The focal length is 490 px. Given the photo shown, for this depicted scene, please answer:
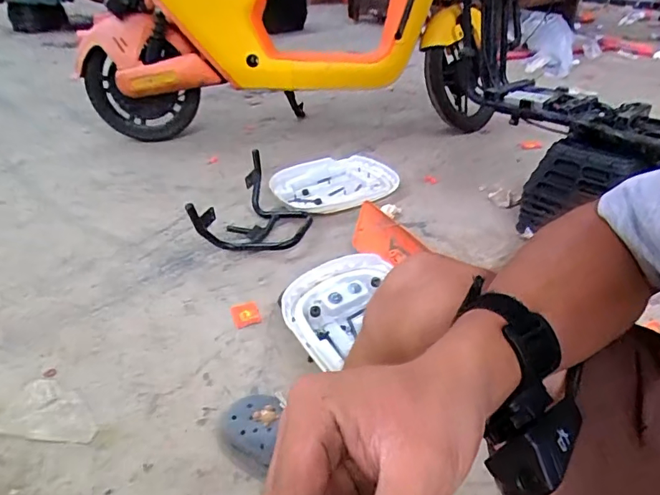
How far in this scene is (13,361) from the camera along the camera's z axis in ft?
2.984

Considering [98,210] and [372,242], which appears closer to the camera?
[372,242]

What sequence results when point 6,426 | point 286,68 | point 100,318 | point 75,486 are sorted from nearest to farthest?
point 75,486
point 6,426
point 100,318
point 286,68

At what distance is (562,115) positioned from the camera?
1.074 metres

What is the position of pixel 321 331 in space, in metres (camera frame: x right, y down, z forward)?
(-0.015, 0.151, 0.874)

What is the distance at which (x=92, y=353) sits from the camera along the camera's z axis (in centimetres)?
91.5

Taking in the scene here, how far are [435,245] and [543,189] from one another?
0.275m

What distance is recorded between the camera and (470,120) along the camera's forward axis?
1.839 m

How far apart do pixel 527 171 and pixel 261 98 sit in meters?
1.245

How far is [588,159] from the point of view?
1.050m

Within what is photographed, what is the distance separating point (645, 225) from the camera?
295 mm

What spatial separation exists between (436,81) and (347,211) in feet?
2.274

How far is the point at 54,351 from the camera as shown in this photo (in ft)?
3.027

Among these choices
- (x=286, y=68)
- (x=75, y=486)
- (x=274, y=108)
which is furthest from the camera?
(x=274, y=108)

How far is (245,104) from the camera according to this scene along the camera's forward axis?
2070mm

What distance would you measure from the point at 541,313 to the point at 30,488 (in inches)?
30.03

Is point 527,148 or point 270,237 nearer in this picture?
point 270,237

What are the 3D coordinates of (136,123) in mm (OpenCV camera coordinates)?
(-678, -438, 1753)

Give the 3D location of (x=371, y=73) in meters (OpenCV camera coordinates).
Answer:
(0.137, -0.572, 1.608)

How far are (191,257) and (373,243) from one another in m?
0.436

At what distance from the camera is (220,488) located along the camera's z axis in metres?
0.696

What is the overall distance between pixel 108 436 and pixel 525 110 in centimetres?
104.6

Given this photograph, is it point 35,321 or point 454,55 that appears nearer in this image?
point 35,321
